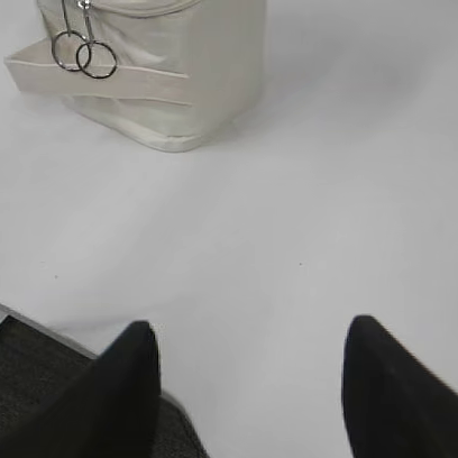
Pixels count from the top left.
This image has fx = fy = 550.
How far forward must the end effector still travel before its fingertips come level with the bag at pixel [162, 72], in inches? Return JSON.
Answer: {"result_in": 13.0}
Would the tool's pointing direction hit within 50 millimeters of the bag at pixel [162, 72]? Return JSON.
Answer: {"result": false}
